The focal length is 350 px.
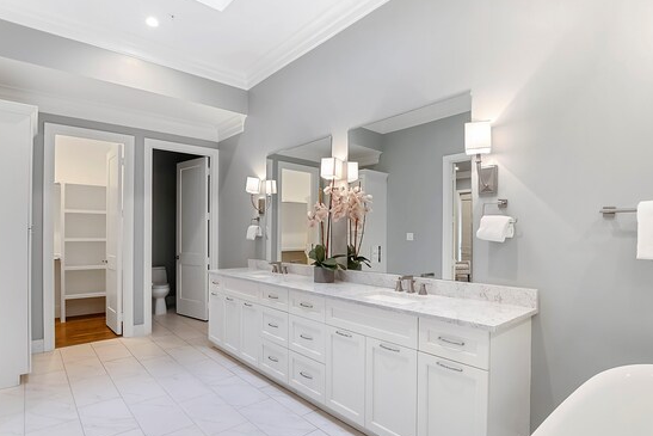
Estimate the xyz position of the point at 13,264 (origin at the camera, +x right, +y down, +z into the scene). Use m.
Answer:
(-2.59, 0.39, 3.00)

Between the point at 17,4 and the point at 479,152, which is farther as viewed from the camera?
the point at 17,4

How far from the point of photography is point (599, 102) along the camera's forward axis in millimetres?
1755

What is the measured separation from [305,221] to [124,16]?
2.43 m

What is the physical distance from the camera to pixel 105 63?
11.6 ft

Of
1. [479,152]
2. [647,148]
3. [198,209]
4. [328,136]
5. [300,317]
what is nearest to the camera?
[647,148]

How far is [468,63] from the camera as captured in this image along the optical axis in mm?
2284

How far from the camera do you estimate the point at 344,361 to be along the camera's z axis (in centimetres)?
230

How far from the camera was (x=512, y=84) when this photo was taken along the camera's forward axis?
2.07 m

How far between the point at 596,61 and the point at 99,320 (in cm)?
622

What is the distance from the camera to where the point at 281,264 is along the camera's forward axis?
3.83 metres

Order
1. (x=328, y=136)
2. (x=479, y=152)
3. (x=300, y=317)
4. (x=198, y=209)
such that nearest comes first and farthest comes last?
(x=479, y=152) → (x=300, y=317) → (x=328, y=136) → (x=198, y=209)

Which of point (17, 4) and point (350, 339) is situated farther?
point (17, 4)

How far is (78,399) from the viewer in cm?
274

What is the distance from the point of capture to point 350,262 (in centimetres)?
304

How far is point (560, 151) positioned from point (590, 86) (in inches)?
13.1

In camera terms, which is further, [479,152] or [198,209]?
[198,209]

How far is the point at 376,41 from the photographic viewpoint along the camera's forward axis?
2888mm

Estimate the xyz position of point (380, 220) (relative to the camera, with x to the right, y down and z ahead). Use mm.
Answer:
(433, 23, 2830)

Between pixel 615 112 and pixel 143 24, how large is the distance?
12.3 ft

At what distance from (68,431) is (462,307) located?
259 centimetres

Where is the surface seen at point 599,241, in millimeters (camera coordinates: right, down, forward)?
(1365, 121, 1730)

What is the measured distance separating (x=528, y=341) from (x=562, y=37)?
5.39 ft
